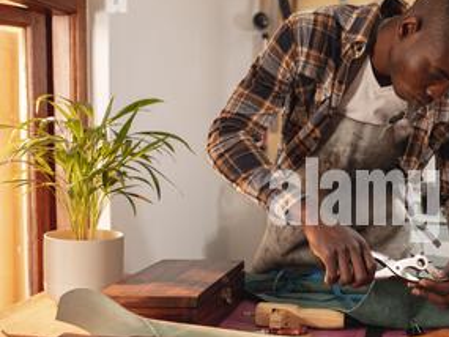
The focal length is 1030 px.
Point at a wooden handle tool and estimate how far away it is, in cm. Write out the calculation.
Position in the image: (301, 314)
Opposite edges: (256, 309), (344, 320)
Apparent size = √((344 - 256)² + (320 - 309)²) = 89 px
Actual size ≈ 16.5 cm
Depth = focal length × actual size / apparent size = 1030 × 16.5 / 89 = 191.0 cm
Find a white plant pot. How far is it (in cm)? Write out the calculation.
Position in the image: (81, 262)
Opposite edges: (44, 268), (122, 252)
Apparent size = √((122 - 44)² + (268 - 252)²) = 80 px
Actual size ≈ 15.7 cm
Depth = focal length × actual size / apparent size = 1030 × 15.7 / 80 = 202.1 cm
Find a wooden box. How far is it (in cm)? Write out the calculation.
Position in the image: (183, 290)
Opposite edges: (104, 293), (243, 285)
Apparent size = √((243 - 104)² + (293 - 285)²) = 139 px
Actual size ≈ 25.5 cm
Depth = focal length × actual size / apparent size = 1030 × 25.5 / 139 = 189.0 cm
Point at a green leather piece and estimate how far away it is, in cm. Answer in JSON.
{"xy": [400, 303], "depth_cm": 192.3}
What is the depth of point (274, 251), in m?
2.272
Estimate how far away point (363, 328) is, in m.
1.920
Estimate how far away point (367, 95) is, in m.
2.268
